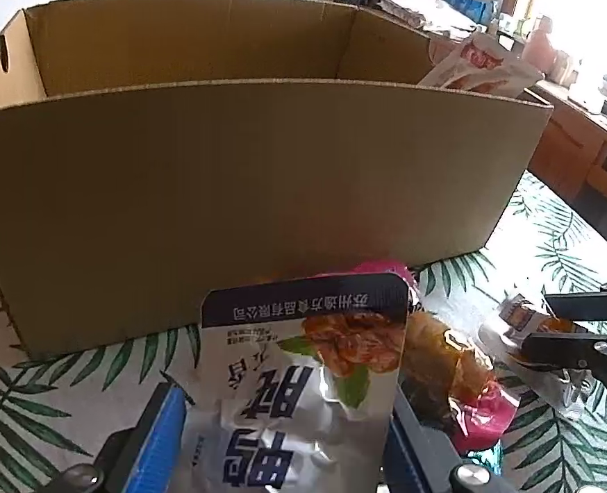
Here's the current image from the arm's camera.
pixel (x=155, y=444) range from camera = 8.6 cm
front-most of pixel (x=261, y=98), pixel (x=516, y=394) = Pixel (x=261, y=98)
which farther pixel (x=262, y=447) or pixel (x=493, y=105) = Pixel (x=493, y=105)
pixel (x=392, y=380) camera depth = 9.9 cm
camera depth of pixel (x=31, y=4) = 130.8 cm
